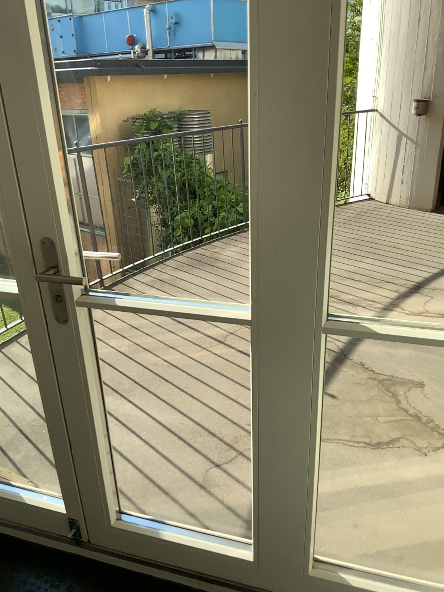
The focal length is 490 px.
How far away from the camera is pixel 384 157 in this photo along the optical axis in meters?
2.15

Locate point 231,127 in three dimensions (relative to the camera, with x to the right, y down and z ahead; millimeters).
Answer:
(70, -1395, 4102)

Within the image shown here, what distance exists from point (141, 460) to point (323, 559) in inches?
35.4

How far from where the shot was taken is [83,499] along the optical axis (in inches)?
61.2

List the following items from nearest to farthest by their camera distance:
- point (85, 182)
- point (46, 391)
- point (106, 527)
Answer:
point (46, 391) < point (106, 527) < point (85, 182)

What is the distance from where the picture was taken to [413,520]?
1.74 metres

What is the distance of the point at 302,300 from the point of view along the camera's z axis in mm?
1060

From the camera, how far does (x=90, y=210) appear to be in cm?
270

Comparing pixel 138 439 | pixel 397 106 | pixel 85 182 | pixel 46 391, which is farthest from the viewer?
pixel 85 182

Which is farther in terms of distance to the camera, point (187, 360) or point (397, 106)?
point (187, 360)

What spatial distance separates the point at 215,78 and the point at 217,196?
92 cm

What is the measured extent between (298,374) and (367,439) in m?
1.16

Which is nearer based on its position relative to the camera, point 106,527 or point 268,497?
point 268,497

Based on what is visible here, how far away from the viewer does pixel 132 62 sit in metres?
2.90

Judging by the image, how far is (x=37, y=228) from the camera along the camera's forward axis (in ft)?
3.91

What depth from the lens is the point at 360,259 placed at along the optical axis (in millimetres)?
2324

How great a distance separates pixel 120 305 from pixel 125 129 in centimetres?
203

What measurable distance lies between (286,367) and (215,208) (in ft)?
10.4

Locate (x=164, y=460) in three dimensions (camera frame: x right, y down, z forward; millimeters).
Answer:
(-242, 685, 2029)

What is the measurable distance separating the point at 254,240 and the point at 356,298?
148cm

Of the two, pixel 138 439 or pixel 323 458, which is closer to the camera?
pixel 323 458

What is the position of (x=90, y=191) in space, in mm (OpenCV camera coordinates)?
(-733, -565, 2713)

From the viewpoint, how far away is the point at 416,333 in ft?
3.35
